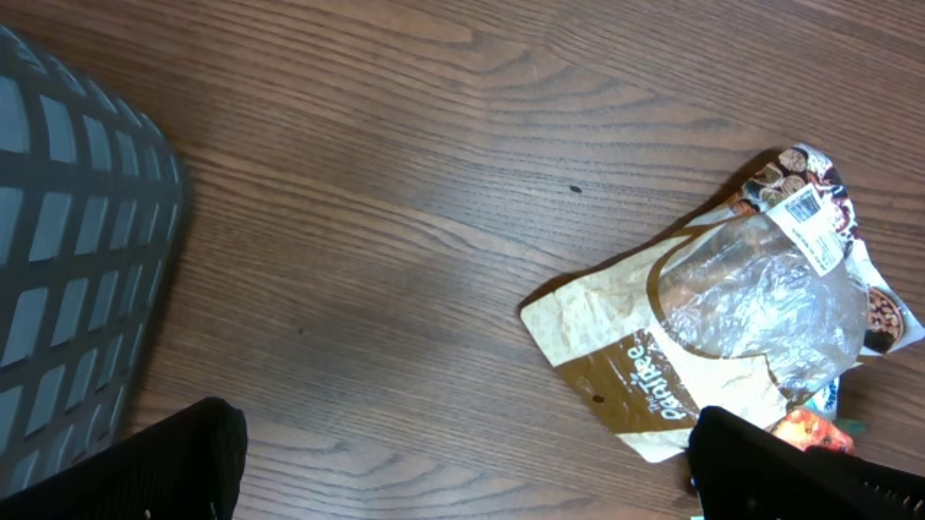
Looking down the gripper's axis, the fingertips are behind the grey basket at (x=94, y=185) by 0.11 metres.
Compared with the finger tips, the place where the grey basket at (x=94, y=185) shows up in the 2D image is higher.
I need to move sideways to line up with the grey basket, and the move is 0.15 metres left.
